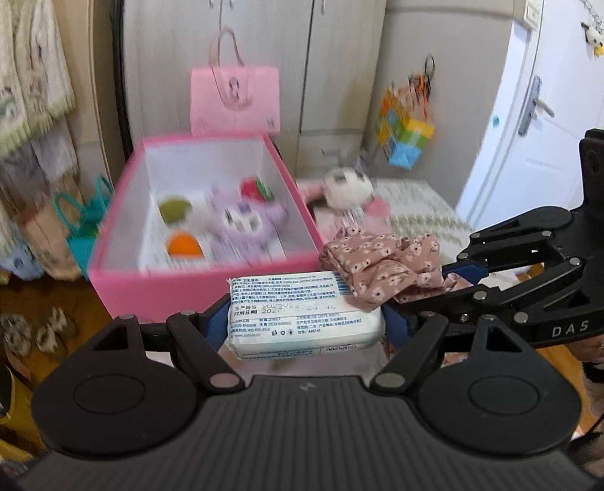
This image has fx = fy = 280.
<question>distance from camera to the surface at x=103, y=234? Tell me briefly.</question>
<answer>Estimated at 8.3 in.</answer>
<question>For my depth test, please say which of the surface at x=314, y=105 and the surface at x=165, y=147 is the farther object. Answer in a sentence.</question>
<answer>That would be the surface at x=314, y=105.</answer>
<question>I wonder if the surface at x=440, y=53 is further away from the camera than the surface at x=265, y=306. (yes/no)</question>
<answer>yes</answer>
<question>For this image, determine the depth of the surface at x=376, y=267. Tell me briefly.</question>
<answer>5.7 in.</answer>
